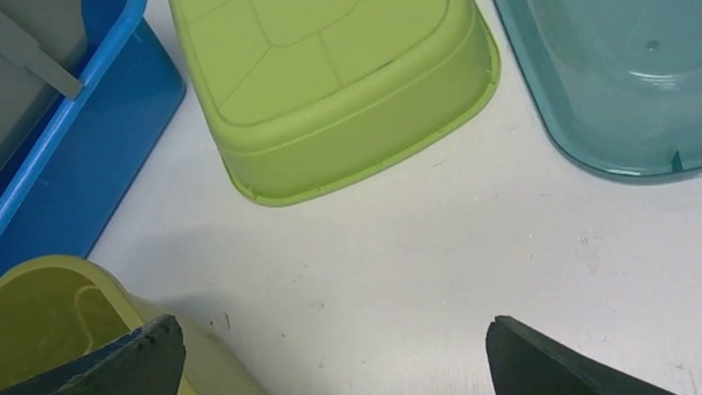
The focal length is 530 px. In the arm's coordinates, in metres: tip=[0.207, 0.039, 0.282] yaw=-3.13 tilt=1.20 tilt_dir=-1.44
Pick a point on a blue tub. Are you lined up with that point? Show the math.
Blue tub: pixel (49, 204)
Where the gripper would land if lowered straight down: (444, 390)
Offset right in the picture ≈ -0.323 m
Offset up in the picture ≈ 0.159 m
Picture right, in the arm's axes = (cos(yaw), sin(yaw)) = (cos(-3.13), sin(-3.13)) = (-1.000, -0.012)
Picture up, in the arm's axes = (-sin(yaw), cos(yaw)) = (0.012, -1.000)
Move = offset right × picture right + offset up × picture up = -0.323 × (-1.000, -0.012) + 0.159 × (0.012, -1.000) = (0.325, -0.155) m
Target = tip + move = (0.207, 0.039) + (0.325, -0.155) = (0.532, -0.116) m
Length of the move = √(0.325² + (-0.155)²) = 0.360 m
Lined up (within 0.02 m)? 0.360 ≥ 0.02, so no
